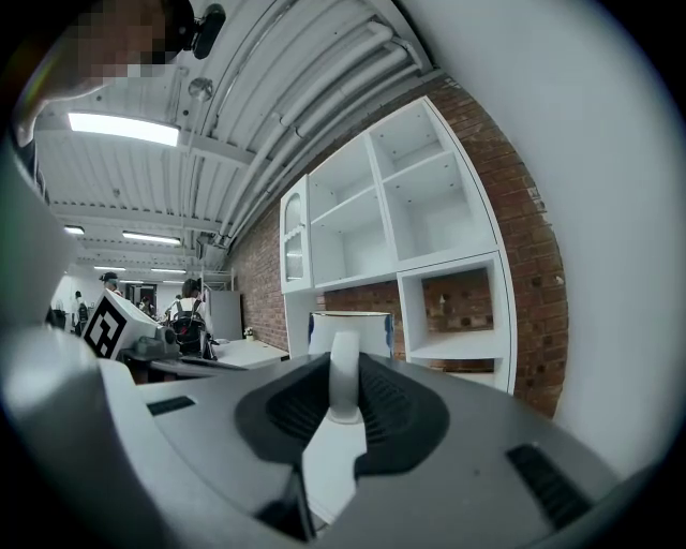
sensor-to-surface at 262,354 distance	1.36 m
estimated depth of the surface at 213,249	3.33 m
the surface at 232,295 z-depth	2.45 m
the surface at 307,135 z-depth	1.13 m
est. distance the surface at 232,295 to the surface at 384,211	2.89 m
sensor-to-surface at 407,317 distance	0.46 m
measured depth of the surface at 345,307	1.03 m
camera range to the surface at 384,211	0.52 m
